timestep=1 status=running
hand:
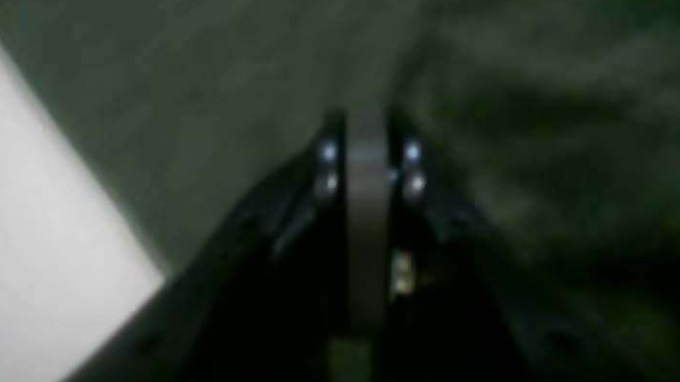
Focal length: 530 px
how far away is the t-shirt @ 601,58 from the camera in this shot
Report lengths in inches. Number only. 4.7
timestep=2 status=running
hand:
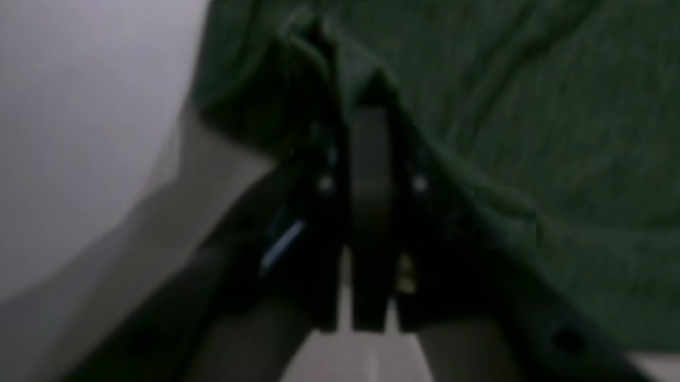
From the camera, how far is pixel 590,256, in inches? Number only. 7.6
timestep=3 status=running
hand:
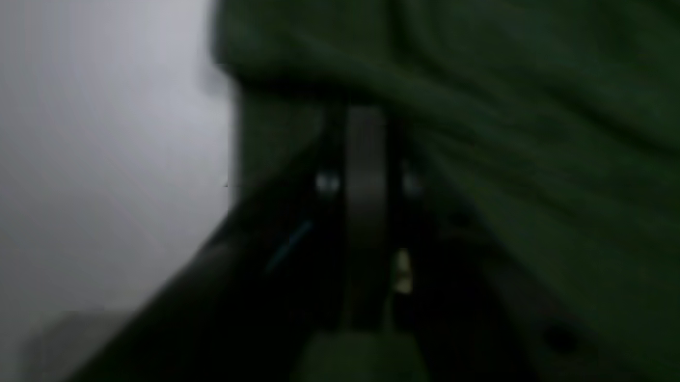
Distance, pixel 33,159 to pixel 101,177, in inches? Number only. 1.0
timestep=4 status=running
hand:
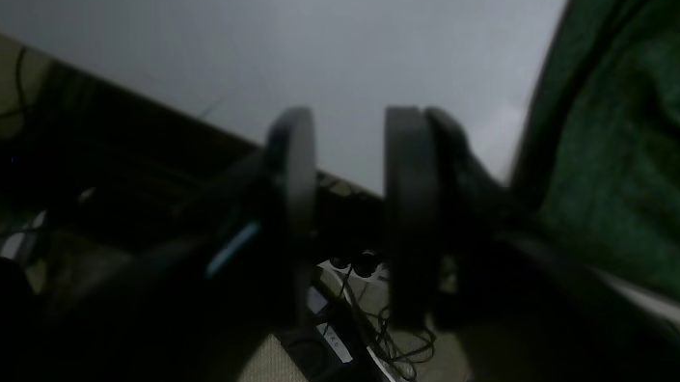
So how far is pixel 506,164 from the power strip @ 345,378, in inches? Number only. 30.1
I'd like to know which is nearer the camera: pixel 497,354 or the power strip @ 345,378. pixel 497,354
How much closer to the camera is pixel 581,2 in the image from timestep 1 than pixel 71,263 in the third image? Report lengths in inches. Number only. 2.4
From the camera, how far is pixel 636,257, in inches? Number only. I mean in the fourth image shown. 6.5
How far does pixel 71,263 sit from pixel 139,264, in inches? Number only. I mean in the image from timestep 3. 1.0
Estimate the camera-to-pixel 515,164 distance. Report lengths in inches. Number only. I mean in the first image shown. 4.8
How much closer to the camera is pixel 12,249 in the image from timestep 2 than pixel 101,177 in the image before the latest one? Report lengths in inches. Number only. 2.1
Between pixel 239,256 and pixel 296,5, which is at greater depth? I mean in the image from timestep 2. pixel 296,5
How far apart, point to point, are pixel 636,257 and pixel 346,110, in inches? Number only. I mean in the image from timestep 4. 4.1
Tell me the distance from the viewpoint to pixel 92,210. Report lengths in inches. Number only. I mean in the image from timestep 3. 7.4
